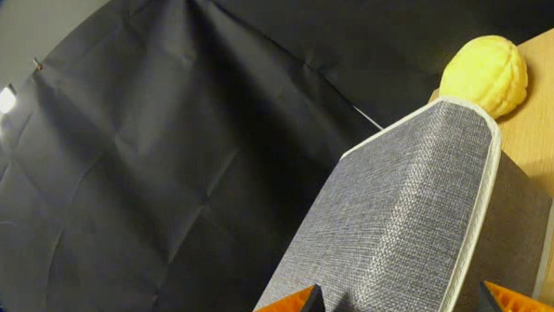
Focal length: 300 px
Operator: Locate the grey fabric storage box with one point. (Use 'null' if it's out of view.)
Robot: [525, 217]
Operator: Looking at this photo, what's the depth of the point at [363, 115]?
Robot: 41.0 inches.
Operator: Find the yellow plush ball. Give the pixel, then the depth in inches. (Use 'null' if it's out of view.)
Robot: [485, 75], 13.2 inches
